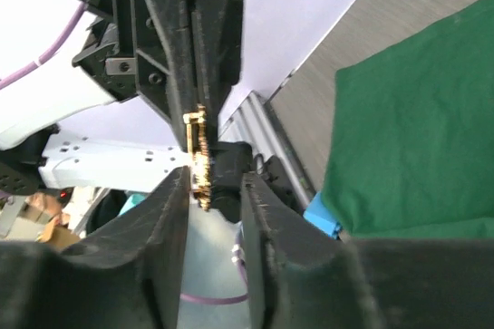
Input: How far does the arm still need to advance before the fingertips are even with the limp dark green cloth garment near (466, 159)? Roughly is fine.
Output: about 0.14m
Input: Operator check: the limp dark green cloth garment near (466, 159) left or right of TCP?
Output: right
